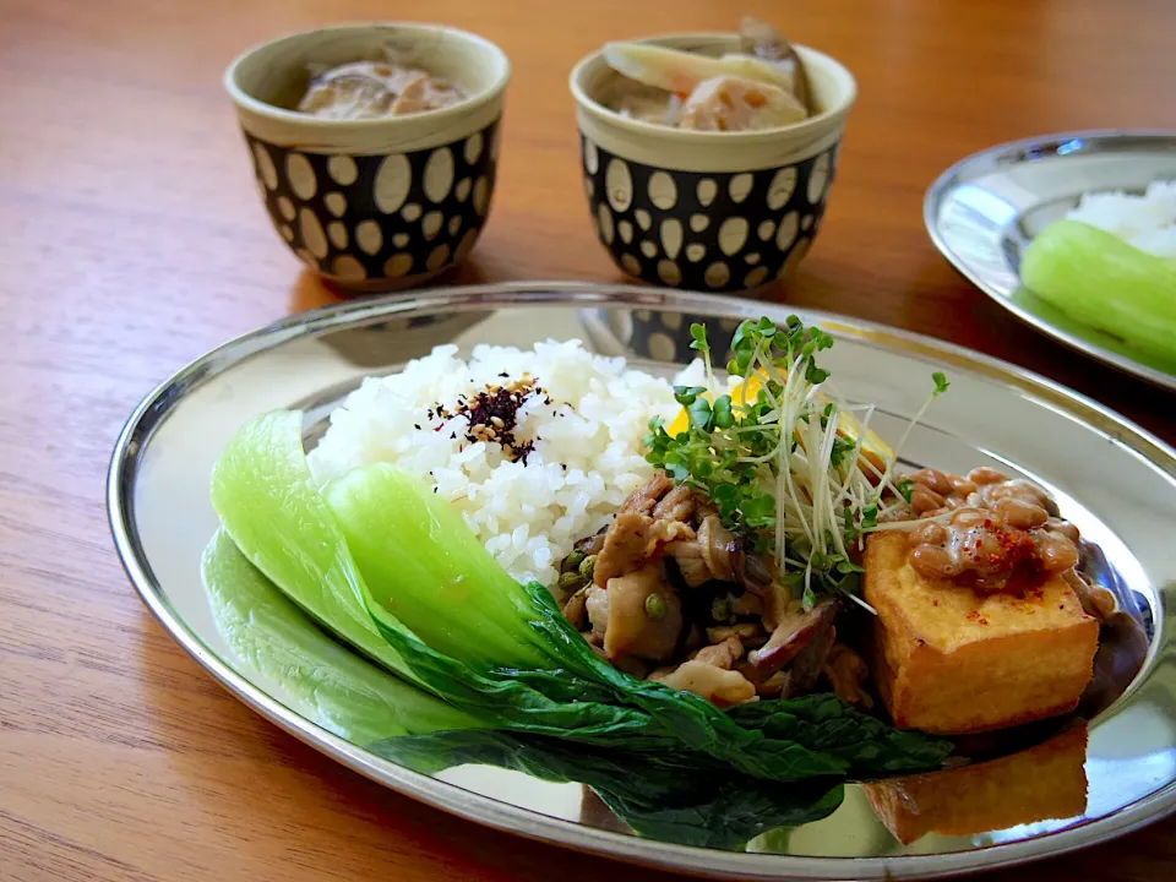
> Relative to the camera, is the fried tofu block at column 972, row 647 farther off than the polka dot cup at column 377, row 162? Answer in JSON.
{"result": false}
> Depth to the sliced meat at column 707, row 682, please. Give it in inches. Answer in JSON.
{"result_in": 14.2}
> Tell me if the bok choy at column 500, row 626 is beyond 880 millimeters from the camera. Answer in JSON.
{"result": false}
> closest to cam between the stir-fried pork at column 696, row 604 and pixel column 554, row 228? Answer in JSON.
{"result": "stir-fried pork at column 696, row 604"}
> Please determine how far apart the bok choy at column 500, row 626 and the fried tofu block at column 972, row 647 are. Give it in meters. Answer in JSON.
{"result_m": 0.103}
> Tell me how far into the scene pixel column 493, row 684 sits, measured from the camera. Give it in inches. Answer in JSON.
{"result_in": 14.3}
